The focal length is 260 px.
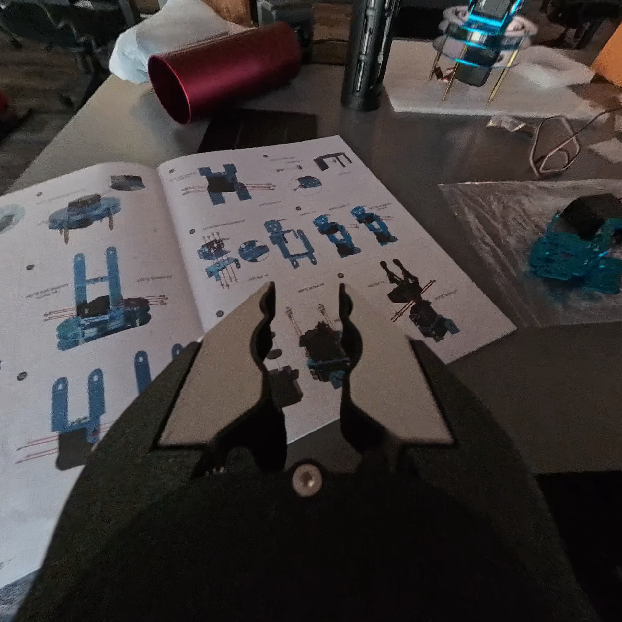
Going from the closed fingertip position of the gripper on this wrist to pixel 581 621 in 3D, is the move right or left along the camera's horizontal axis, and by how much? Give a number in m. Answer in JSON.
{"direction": "right", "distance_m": 0.041}

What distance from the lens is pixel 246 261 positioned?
20.6cm

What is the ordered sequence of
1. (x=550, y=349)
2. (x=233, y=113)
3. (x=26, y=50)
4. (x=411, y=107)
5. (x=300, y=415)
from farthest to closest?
(x=26, y=50), (x=411, y=107), (x=233, y=113), (x=550, y=349), (x=300, y=415)

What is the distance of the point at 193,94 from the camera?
27.6cm

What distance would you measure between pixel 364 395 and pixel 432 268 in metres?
0.181

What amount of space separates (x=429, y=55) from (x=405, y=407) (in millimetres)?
655

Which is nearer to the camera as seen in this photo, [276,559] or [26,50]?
[276,559]

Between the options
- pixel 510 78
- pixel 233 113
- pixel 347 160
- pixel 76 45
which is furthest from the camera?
pixel 76 45

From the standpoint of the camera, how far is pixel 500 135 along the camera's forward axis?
13.54 inches

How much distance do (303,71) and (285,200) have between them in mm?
322

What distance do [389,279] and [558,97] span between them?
48.2cm

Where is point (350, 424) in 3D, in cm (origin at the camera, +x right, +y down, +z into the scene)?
(1.1, 3.3, 7.6)

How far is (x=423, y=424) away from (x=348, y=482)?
0.027 meters

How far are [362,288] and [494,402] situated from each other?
0.114m

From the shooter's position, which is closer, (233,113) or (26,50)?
(233,113)

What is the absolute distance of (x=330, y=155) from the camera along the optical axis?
0.295m

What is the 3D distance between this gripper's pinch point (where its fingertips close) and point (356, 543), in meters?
0.122

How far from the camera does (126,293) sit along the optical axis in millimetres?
177

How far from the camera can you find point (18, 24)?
1305mm

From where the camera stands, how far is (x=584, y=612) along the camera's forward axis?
0.131ft

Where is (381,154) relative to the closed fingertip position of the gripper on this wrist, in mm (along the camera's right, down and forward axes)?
(83, -170, 154)

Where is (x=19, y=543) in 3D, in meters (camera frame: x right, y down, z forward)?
(-0.127, 0.101, 0.114)

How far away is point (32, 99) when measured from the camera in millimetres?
1814

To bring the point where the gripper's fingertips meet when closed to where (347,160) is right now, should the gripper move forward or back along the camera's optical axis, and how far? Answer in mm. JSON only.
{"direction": "forward", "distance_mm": 141}

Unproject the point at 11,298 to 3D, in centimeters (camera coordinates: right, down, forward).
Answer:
(-19.8, -0.8, 17.3)

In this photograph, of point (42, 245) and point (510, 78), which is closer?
point (42, 245)

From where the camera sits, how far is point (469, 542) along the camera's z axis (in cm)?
4.4
